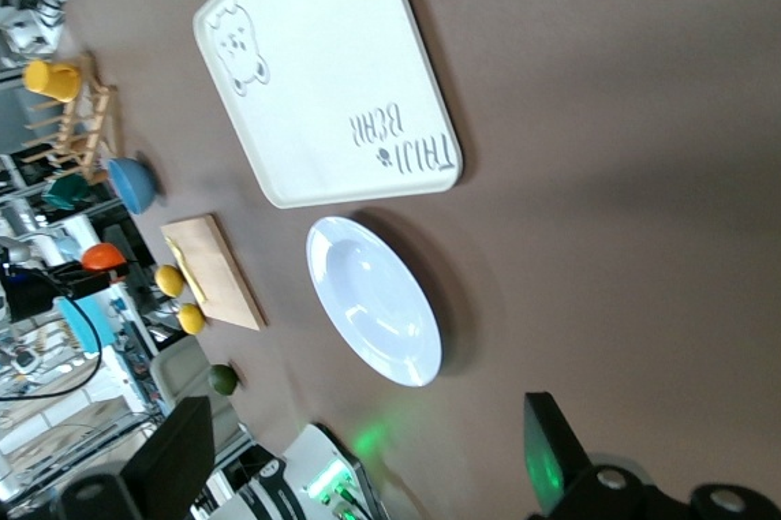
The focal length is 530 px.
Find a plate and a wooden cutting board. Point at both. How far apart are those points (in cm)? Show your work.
Plate: at (372, 298), depth ≈ 63.8 cm
Wooden cutting board: at (208, 266), depth ≈ 106.9 cm
Difference in the image plane ≈ 35.9 cm
Depth difference = 106.9 − 63.8 = 43.1 cm
Distance = √(difference in the image plane² + depth difference²) = √(35.9² + 43.1²) = 56.1 cm
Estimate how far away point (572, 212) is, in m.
0.39
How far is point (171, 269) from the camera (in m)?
1.27
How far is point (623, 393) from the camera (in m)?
0.43
